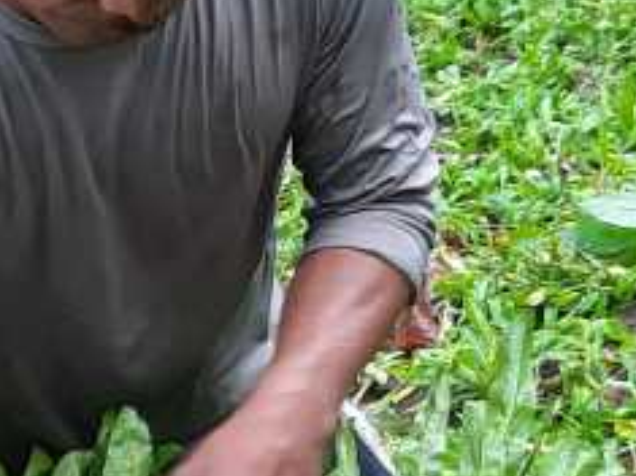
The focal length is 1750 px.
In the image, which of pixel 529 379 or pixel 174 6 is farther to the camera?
pixel 529 379

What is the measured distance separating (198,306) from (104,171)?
12.2 inches

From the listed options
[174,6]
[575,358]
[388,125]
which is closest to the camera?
[174,6]

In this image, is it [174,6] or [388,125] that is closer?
[174,6]

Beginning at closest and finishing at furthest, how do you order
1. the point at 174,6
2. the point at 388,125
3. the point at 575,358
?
the point at 174,6 < the point at 388,125 < the point at 575,358

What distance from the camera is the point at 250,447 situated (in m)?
1.91

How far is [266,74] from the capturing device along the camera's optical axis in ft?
6.87

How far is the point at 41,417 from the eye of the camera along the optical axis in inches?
91.2

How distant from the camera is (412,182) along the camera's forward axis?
2.24 metres

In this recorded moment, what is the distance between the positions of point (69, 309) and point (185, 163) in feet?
0.80

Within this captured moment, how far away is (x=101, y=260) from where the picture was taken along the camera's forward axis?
2.12 m

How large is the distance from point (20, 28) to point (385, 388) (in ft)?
7.08

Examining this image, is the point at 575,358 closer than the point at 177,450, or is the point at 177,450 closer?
the point at 177,450

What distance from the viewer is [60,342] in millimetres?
2200

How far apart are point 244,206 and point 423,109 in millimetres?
282

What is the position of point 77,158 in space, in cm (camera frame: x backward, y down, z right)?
(-201, -9, -28)

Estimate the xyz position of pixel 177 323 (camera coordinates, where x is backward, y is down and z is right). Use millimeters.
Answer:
(-2275, 111, -183)

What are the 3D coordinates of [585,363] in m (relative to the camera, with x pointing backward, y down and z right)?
(-3.75, 0.26, 0.55)

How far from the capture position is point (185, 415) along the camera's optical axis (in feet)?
8.09

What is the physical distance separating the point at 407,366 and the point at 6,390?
1.79 meters

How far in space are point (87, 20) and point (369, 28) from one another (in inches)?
17.3

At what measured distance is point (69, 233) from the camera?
207 cm

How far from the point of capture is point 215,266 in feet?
7.41
